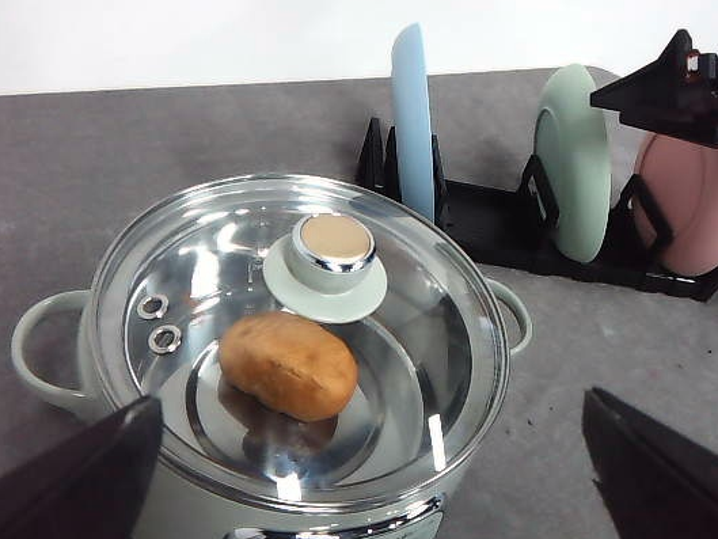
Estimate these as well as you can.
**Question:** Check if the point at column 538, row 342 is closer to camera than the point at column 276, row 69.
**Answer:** Yes

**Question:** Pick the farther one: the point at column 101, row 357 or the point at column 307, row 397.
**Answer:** Probably the point at column 307, row 397.

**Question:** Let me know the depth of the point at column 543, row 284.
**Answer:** The depth is 64.8 cm.

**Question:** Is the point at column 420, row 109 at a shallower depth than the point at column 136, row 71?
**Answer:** Yes

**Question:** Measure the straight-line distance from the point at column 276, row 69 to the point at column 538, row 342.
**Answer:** 48.6 cm or so.

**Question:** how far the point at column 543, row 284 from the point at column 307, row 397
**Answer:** It comes to 35.4 cm.

